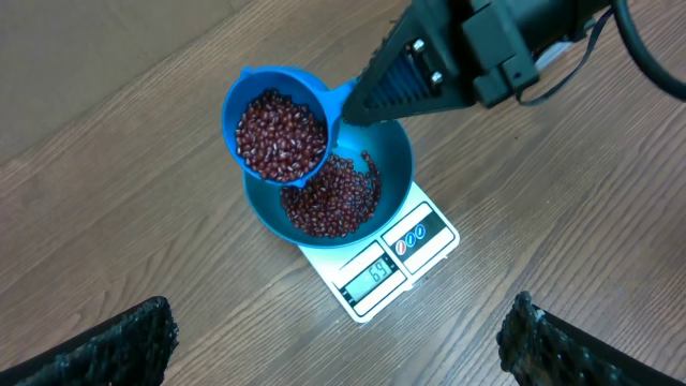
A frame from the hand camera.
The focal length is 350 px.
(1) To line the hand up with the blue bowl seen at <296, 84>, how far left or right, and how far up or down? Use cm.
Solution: 3.4 cm left and 3.3 cm up in the gripper's frame.
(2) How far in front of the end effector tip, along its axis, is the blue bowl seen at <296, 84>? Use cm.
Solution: About 18.6 cm.
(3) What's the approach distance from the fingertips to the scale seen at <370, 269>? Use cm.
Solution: 24.0 cm along the approach axis.
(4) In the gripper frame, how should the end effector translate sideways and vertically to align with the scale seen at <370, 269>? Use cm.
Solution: To center the scale seen at <370, 269> on the tool axis, the gripper moves 2.9 cm right and 17.3 cm down.
